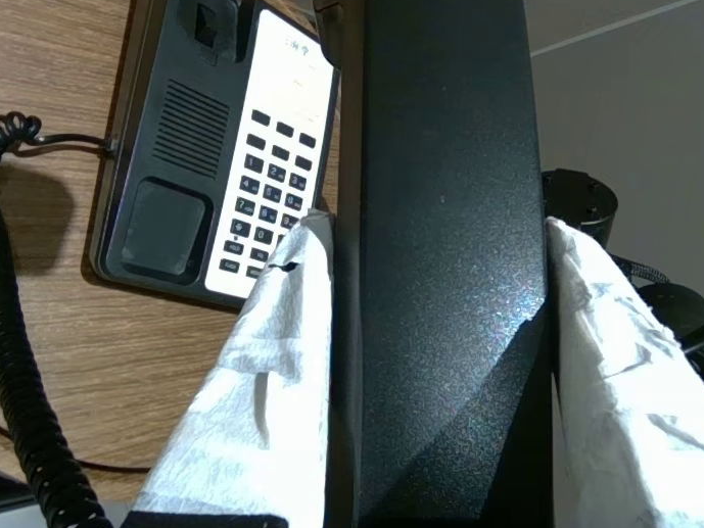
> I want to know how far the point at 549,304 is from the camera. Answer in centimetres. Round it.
10 centimetres
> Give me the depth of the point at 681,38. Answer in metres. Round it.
0.87 metres
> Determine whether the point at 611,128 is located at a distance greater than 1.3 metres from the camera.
no
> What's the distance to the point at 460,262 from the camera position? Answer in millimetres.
98 millimetres
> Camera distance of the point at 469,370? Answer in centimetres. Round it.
9 centimetres
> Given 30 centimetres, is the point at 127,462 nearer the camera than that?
no
